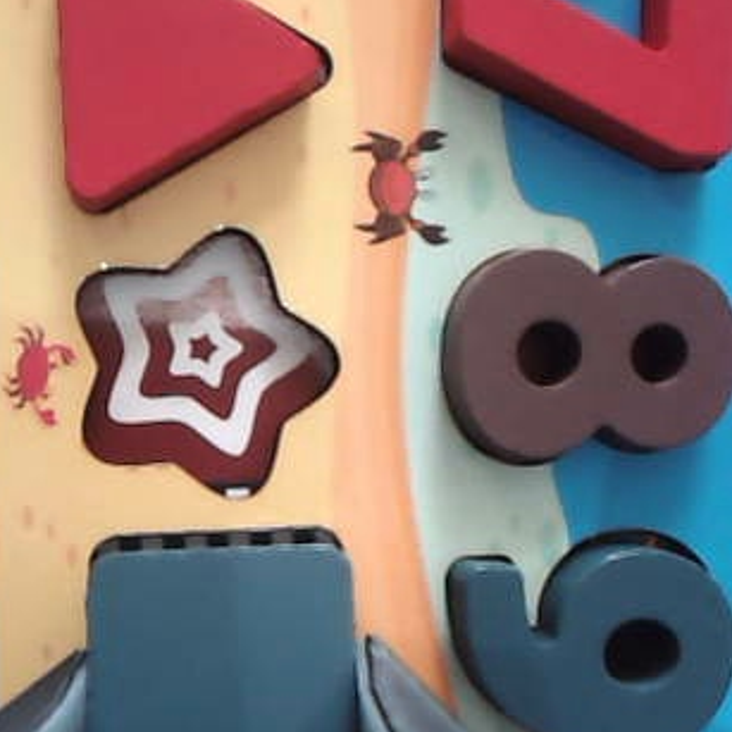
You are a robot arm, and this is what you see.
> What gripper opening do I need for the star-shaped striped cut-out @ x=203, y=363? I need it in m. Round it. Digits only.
0.03
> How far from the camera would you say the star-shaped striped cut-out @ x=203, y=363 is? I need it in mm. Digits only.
145
